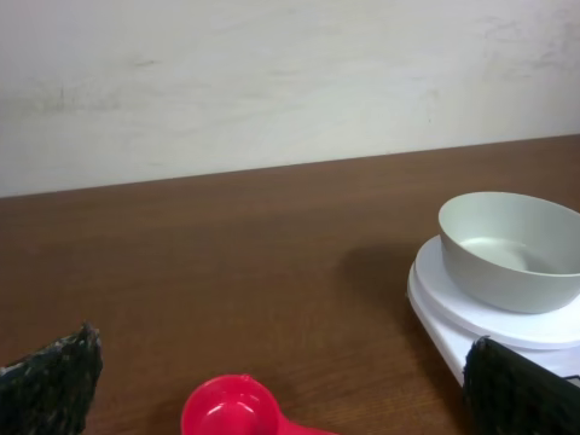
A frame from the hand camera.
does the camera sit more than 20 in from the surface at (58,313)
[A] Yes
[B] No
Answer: B
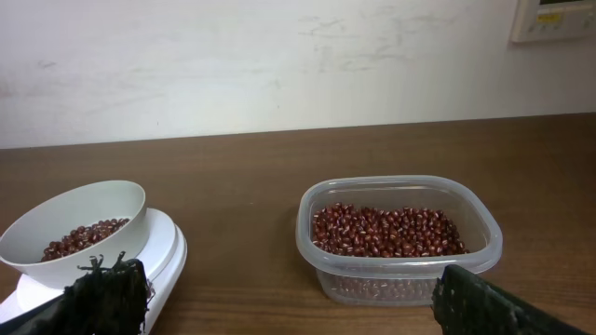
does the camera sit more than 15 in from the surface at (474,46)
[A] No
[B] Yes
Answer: B
